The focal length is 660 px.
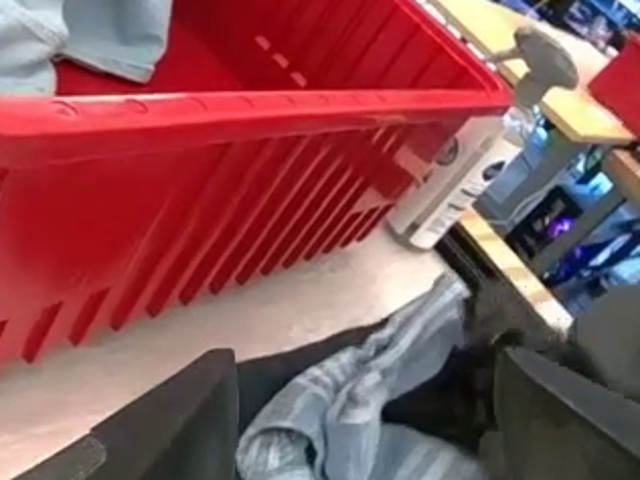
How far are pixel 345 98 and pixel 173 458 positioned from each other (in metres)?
0.31

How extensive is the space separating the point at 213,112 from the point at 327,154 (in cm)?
16.3

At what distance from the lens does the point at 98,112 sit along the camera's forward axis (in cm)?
22.8

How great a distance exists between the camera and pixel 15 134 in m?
0.20

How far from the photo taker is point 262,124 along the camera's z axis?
0.30 m

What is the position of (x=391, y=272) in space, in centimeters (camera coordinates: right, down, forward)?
(7.7, 3.6, 71.6)

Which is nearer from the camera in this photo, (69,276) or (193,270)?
(69,276)

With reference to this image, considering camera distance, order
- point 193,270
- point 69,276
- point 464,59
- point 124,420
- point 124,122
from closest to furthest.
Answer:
1. point 124,420
2. point 124,122
3. point 69,276
4. point 193,270
5. point 464,59

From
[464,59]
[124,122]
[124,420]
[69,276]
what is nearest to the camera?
[124,420]

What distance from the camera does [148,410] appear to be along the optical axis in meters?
0.08

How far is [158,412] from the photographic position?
0.08 metres

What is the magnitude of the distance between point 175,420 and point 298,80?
663 mm

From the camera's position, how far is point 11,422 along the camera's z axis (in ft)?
1.19

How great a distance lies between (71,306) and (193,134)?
0.14m

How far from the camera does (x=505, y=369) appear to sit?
0.341ft

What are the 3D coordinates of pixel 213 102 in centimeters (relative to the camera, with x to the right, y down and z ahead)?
(-4.6, -5.9, 28.4)

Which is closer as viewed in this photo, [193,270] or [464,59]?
[193,270]

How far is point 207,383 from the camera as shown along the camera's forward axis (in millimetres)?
89

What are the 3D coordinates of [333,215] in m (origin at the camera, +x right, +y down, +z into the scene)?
(0.010, -0.019, 0.534)

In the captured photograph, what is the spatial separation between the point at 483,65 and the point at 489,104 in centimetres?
9.3

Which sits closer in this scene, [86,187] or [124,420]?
[124,420]

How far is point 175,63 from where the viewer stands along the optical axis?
27.64 inches

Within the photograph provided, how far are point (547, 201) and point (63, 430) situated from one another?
238.0 centimetres
